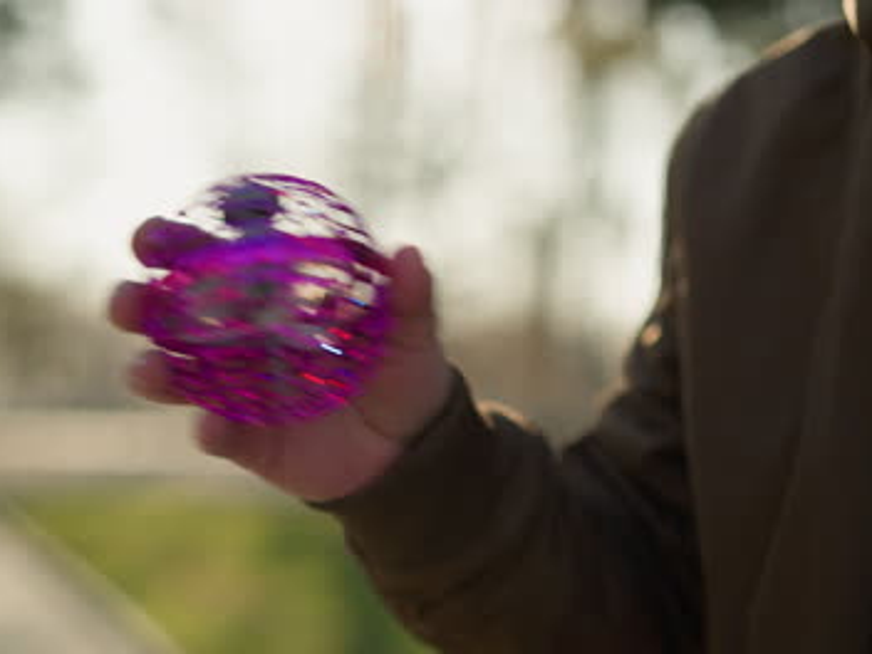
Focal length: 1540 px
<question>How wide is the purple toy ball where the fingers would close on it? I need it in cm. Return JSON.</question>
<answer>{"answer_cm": 9.3}</answer>
